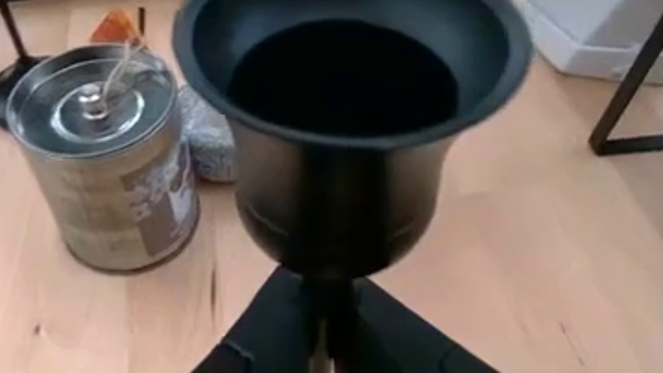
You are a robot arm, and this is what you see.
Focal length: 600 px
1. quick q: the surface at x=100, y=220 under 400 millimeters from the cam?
yep
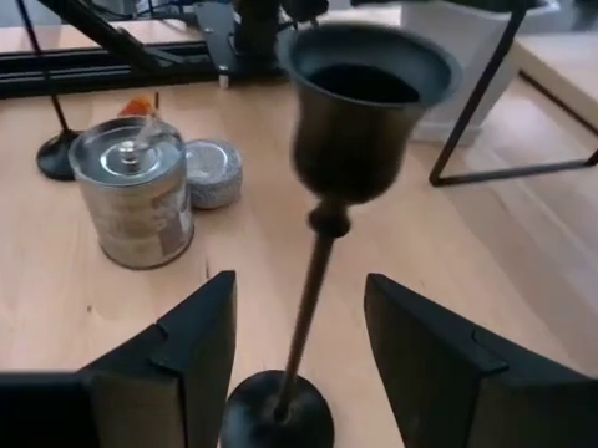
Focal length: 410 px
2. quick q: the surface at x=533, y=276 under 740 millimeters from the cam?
yep
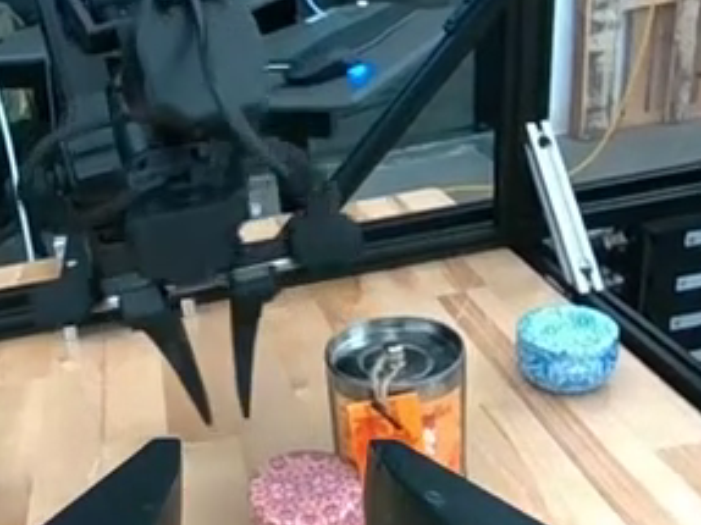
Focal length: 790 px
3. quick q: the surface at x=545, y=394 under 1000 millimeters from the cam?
yep
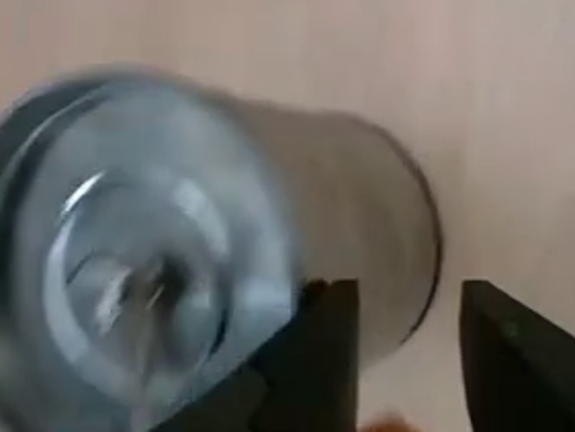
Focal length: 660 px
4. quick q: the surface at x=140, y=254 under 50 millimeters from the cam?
nope
